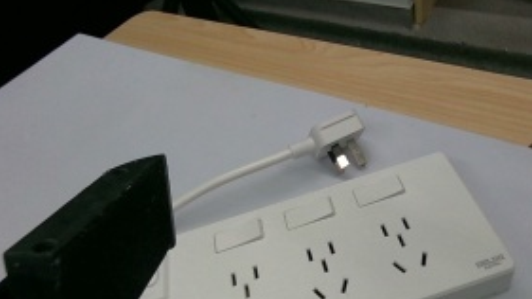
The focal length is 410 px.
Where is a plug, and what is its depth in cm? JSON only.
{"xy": [337, 133], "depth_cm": 27.8}
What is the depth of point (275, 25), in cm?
166.8
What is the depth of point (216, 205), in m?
0.294
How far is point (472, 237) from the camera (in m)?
0.220
